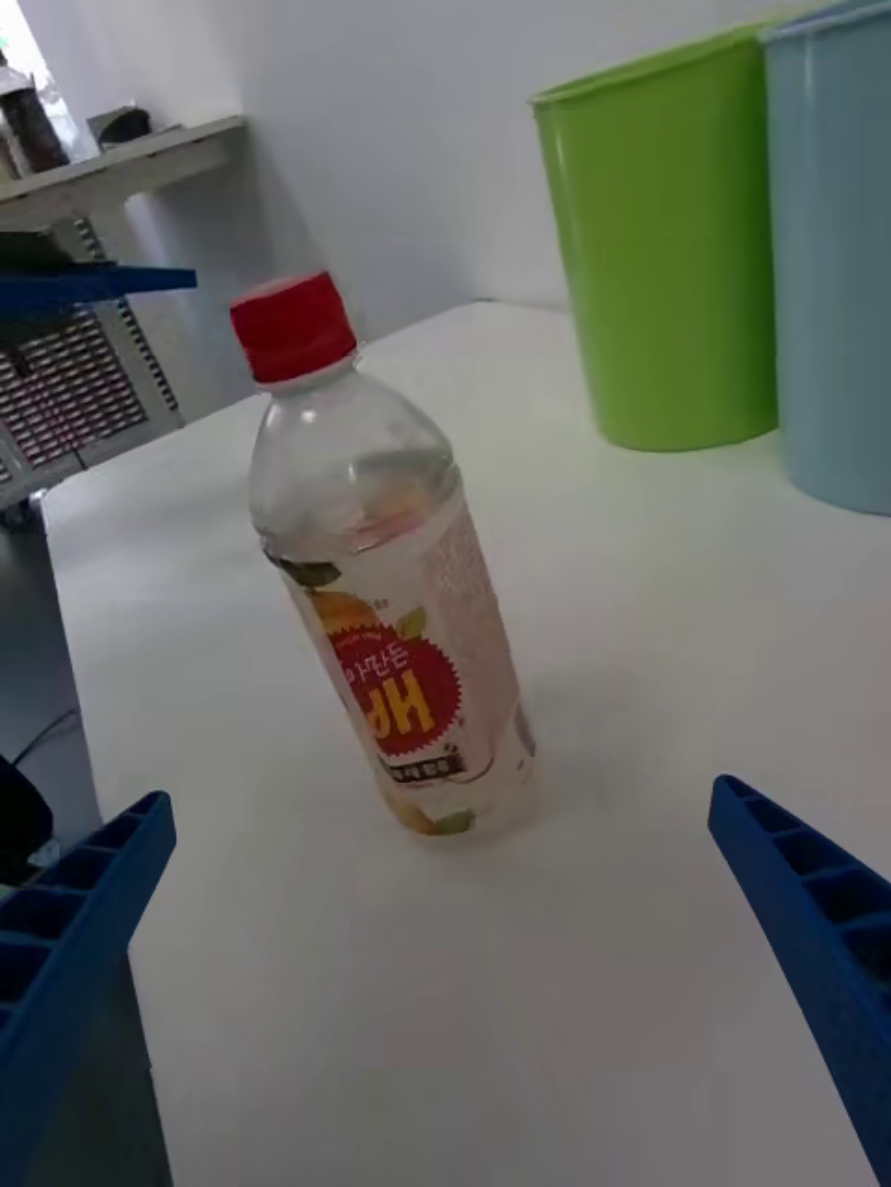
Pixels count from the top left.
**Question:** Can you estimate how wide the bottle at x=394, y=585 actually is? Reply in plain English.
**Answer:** The bottle at x=394, y=585 is roughly 0.060 m across.

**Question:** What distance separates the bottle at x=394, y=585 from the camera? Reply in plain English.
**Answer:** The depth of the bottle at x=394, y=585 is 0.217 m.

